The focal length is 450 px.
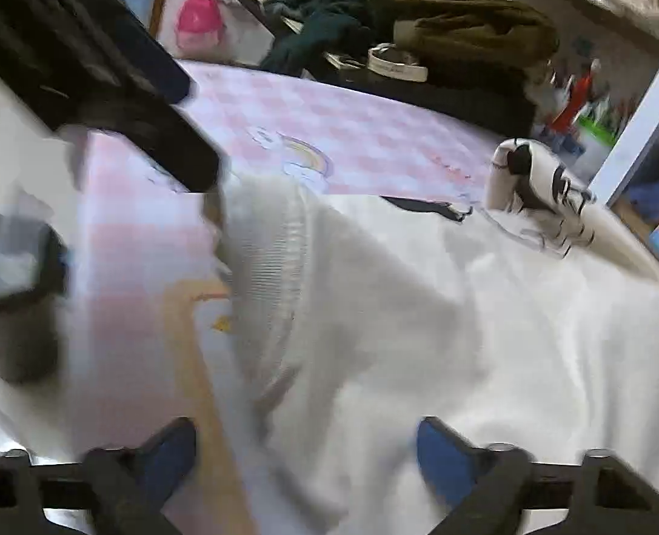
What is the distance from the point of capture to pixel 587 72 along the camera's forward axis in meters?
0.56

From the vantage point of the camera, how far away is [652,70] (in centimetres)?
66.1

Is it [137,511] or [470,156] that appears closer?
[137,511]

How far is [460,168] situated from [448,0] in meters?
0.27

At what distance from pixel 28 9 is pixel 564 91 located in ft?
2.95

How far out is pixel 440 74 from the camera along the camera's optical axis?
1.929 ft

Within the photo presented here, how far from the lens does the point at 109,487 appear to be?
0.07 meters

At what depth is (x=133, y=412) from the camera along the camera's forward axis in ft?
0.51

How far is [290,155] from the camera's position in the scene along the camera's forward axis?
34.9cm

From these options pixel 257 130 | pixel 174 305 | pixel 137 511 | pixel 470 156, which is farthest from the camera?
pixel 470 156

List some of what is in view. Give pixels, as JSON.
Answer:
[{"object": "ribbed hem", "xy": [271, 265]}, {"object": "sweatshirt", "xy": [471, 308]}, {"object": "trash bin", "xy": [5, 283]}]

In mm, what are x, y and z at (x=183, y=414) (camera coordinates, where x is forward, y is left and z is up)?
(161, 56, -56)

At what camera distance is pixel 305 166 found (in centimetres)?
34.2

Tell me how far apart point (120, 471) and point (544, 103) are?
2.780 feet

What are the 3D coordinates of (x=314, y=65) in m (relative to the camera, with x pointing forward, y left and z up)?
(0.619, 0.019, 0.298)

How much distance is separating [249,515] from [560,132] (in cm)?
69.5

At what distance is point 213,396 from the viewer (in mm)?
172

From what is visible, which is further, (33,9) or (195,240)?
(195,240)
